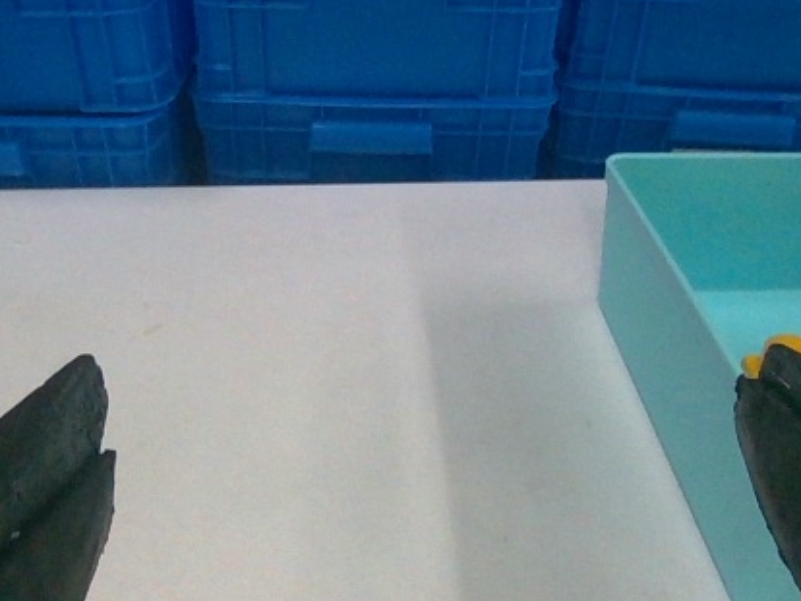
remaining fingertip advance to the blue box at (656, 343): 0.227 m.
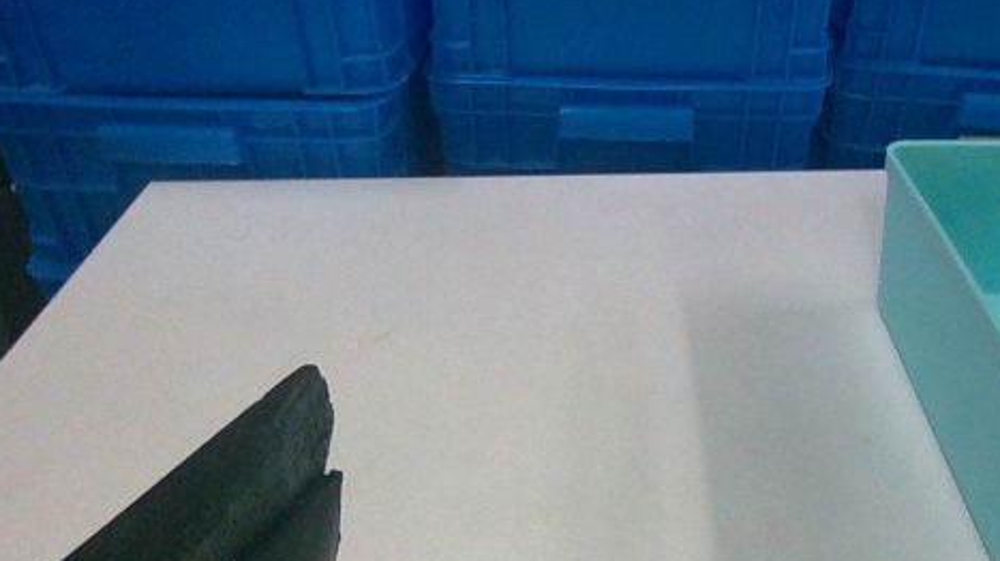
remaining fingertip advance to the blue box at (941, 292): 0.237 m.
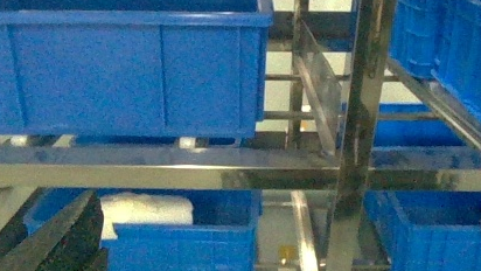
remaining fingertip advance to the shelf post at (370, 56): 0.369 m.
